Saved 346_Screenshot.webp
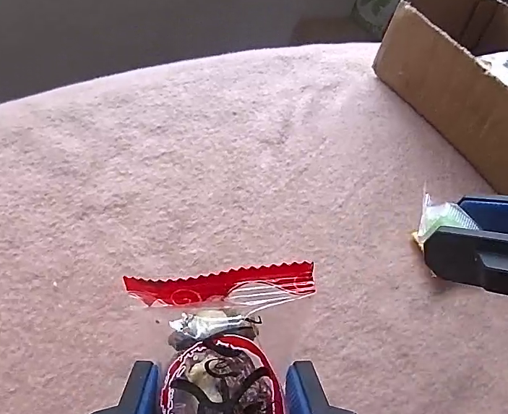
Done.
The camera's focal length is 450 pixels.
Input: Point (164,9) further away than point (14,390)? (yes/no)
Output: Yes.
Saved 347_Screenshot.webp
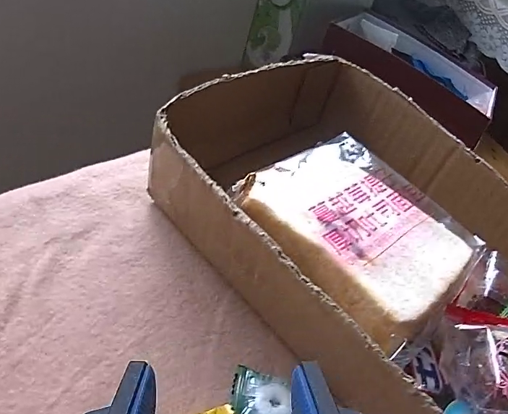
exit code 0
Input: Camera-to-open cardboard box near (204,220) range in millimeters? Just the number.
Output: 211
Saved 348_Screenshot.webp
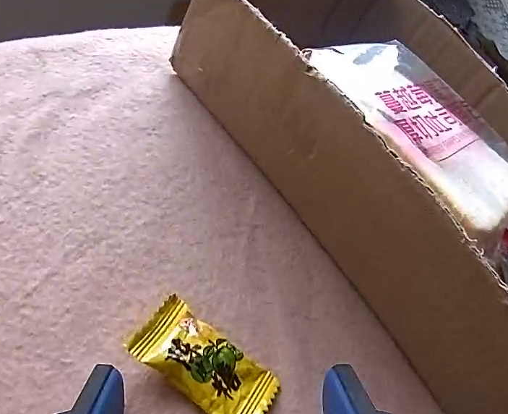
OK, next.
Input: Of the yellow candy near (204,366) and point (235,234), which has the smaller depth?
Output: yellow candy near (204,366)
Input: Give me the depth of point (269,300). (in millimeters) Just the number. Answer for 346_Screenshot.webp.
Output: 121
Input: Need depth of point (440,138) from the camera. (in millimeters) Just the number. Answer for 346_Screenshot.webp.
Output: 271
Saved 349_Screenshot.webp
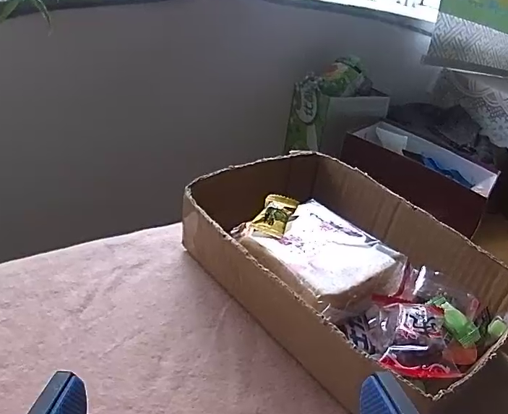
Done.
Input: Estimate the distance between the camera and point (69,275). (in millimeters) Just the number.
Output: 341
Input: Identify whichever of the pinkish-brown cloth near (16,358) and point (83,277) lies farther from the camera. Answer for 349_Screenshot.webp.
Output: point (83,277)
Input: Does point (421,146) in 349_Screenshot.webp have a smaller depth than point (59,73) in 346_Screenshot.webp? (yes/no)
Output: No.
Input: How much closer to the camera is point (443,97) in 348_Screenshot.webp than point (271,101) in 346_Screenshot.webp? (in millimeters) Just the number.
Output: 54
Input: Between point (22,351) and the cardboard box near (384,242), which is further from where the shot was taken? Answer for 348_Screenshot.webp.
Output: cardboard box near (384,242)
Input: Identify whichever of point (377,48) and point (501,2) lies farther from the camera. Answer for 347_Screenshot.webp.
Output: point (501,2)
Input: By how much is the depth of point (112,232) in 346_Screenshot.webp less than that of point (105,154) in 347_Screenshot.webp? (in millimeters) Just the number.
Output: 657
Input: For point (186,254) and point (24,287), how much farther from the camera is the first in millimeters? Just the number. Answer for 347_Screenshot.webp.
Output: 40
